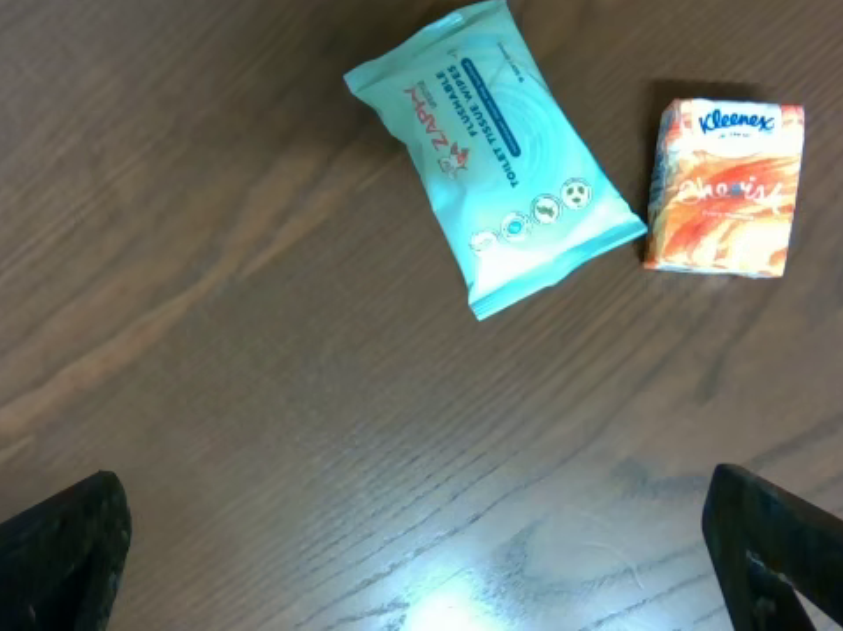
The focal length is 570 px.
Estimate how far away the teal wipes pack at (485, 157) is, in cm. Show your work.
Actual size ≈ 6.8 cm
Opposite edges: (427, 190), (562, 114)
Apparent size = √((562 - 427)² + (190 - 114)²) = 155 px
Distance from the camera = focal length · actual size / apparent size = 570 · 6.8 / 155 = 25.0 cm
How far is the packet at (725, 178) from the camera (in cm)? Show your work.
Actual size ≈ 7.1 cm
Opposite edges: (718, 270), (732, 102)
Apparent size = √((732 - 718)² + (270 - 102)²) = 169 px
Distance from the camera = focal length · actual size / apparent size = 570 · 7.1 / 169 = 23.9 cm
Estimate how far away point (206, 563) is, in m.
0.288
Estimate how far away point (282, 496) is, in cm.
28.5
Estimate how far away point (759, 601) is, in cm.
8.2
